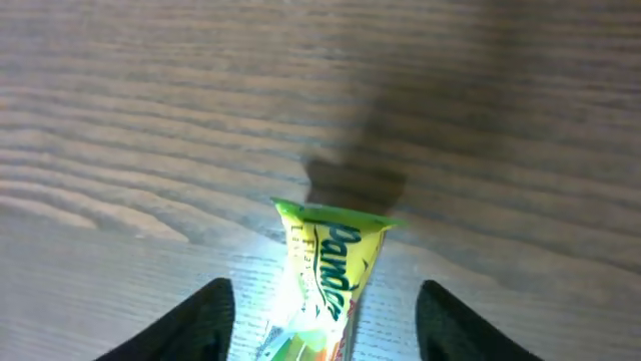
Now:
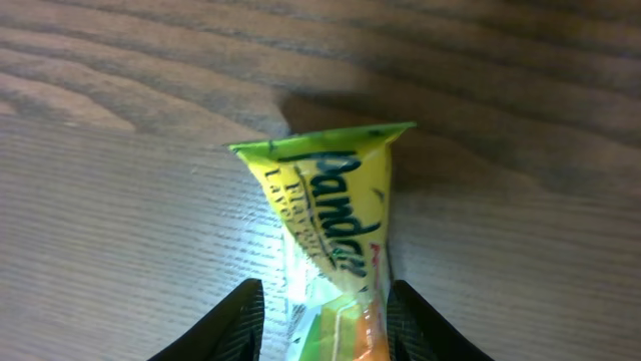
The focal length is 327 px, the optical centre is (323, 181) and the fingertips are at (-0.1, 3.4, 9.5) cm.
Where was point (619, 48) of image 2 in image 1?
[541, 186]
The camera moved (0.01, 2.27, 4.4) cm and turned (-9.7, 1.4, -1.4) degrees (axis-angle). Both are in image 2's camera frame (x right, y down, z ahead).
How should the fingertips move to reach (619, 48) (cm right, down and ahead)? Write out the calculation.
Same point in image 1: (541, 186)
Lens distortion: small
Corrected for the turn = (541, 186) rotated by (9.7, -1.4, 1.4) degrees = (532, 136)
Disparity in y = 136 - 48 = 88 px
Pixels from centre = 136 - 181 = -45 px
Depth = (focal length * move down - pixels from centre * move ahead) / disparity = (327 * 2.27 - (-45) * 4.4) / 88 = (742.29 - (-198)) / 88 = 940.29 / 88 = 10.7 cm
Right of the camera = (x - centre x) * depth / focal length = (619 - 323) * 10.7 / 327 = 9.7 cm
Down from the camera = (y - centre y) * depth / focal length = (48 - 181) * 10.7 / 327 = -4.4 cm
From the fingertips = (right, down, depth) - fingertips = (9.7, -4.4, 10.7) - (-0.1, 3.4, 9.5) = (9.8, -7.8, 1.2) cm
Between the fingers? no
